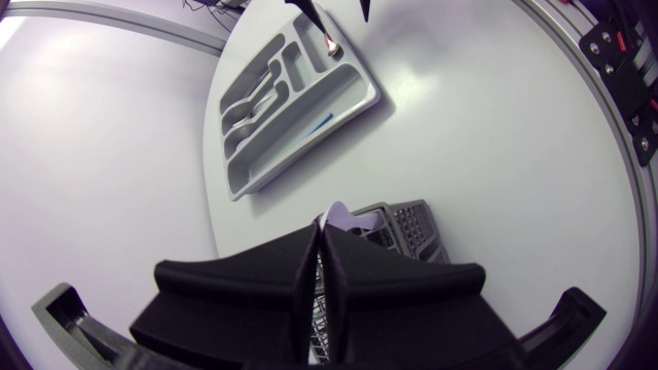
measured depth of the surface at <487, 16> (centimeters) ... 20.6
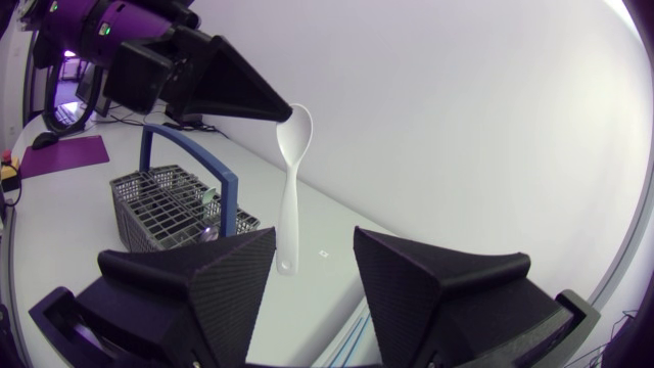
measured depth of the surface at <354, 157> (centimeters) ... 71.8
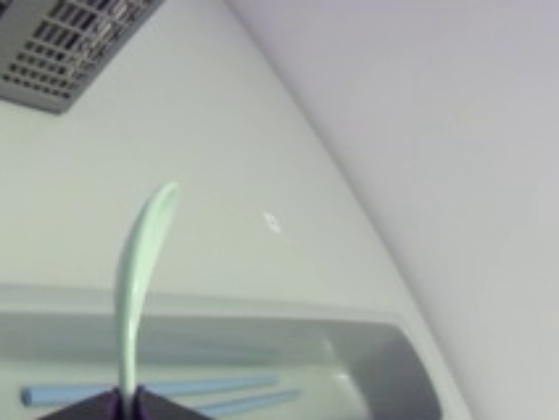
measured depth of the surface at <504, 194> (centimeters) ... 67.4
